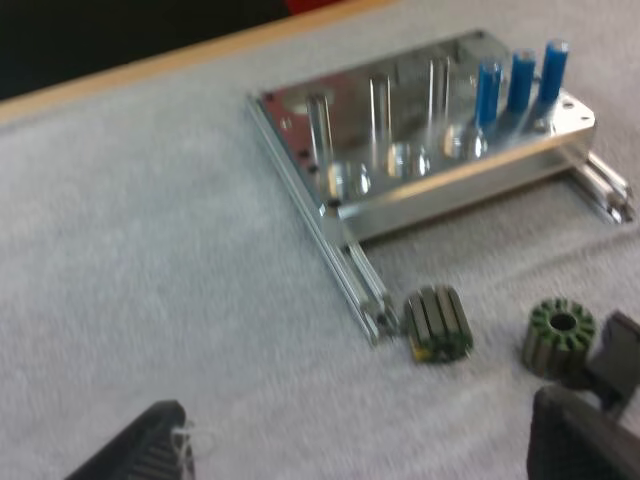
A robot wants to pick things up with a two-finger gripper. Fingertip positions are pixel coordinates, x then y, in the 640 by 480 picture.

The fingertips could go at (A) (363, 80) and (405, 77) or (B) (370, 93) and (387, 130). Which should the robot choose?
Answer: B

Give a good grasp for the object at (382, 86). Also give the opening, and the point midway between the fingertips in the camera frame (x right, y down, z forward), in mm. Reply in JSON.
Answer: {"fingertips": [[357, 112], [402, 109]], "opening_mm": 37, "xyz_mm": [39, -118, 513]}

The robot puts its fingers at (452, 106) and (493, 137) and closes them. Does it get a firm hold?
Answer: No

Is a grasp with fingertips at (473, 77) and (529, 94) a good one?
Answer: No

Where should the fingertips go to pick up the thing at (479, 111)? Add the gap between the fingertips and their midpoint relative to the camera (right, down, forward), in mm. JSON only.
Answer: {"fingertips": [[469, 98], [505, 102]], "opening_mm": 30, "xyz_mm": [127, -124, 504]}

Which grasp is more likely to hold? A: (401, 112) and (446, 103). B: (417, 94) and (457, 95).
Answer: B

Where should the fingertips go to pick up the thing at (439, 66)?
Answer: [[416, 97], [460, 88]]

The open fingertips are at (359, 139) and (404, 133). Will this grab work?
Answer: No

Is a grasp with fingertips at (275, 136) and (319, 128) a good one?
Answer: No

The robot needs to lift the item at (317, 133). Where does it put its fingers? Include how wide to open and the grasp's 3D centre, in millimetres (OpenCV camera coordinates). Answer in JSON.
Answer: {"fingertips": [[298, 133], [342, 127]], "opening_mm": 37, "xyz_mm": [-11, -99, 501]}

